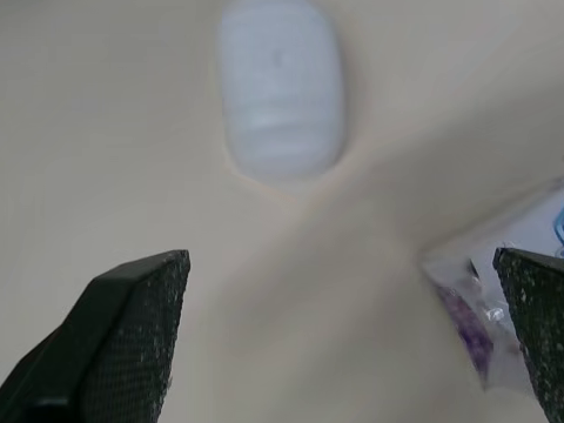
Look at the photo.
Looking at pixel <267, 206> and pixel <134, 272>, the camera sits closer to pixel <134, 272>.
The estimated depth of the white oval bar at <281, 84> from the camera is 7 inches.
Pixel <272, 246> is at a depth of 7 inches.
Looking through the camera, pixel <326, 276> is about 7 inches away.
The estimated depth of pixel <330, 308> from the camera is 7 inches.
